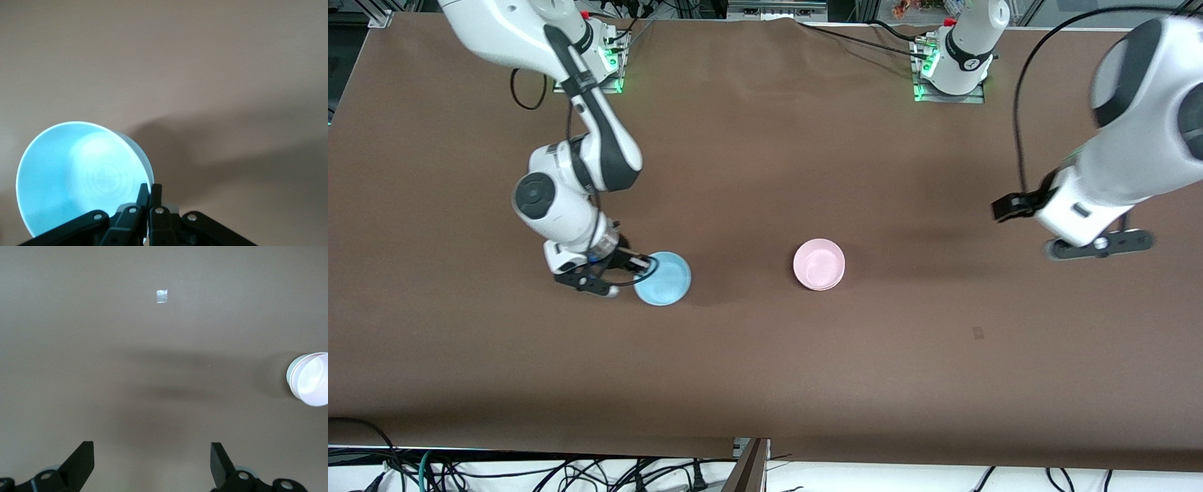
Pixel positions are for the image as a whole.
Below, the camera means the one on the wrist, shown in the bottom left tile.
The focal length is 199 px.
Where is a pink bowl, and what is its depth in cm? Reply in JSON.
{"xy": [313, 380], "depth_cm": 49.8}
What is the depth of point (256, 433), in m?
0.56
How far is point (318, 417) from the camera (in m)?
0.53
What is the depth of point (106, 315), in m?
0.51
